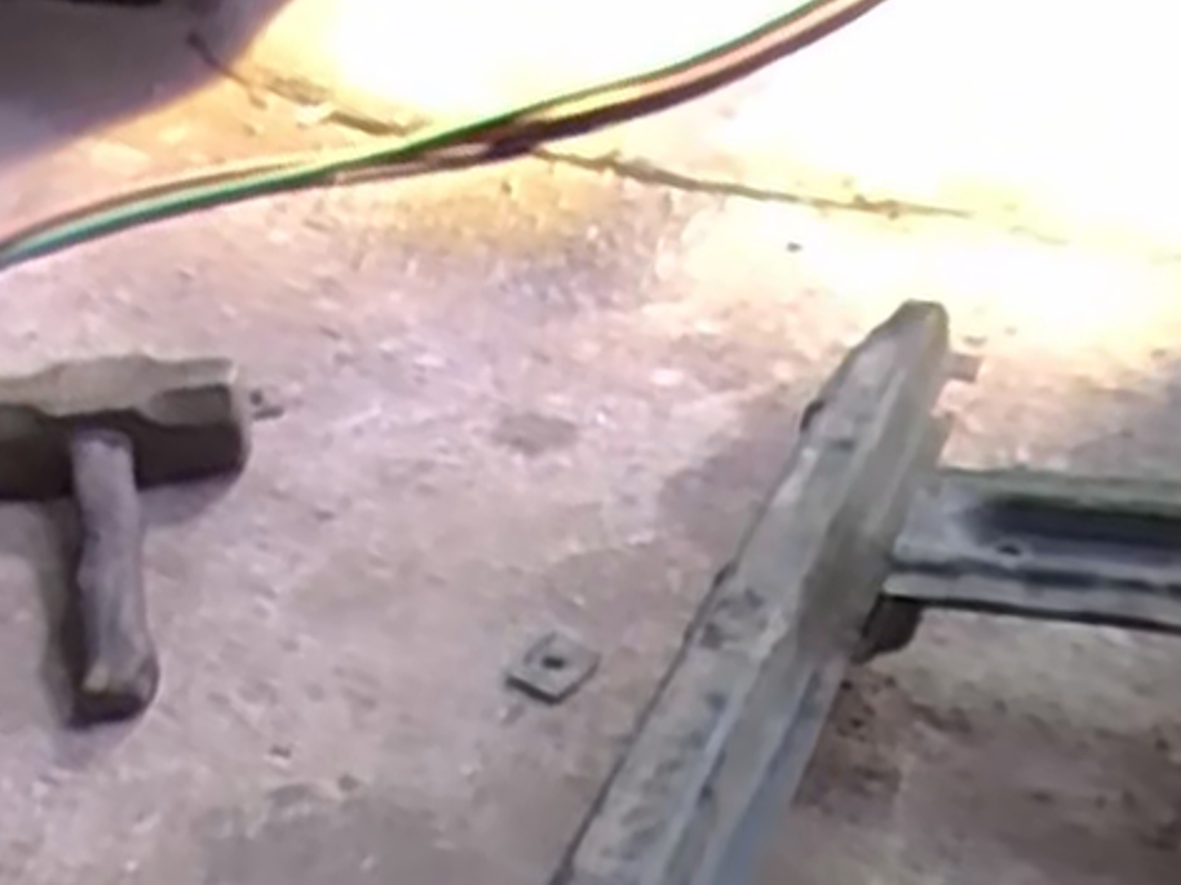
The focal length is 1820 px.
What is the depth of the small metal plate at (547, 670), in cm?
83.9
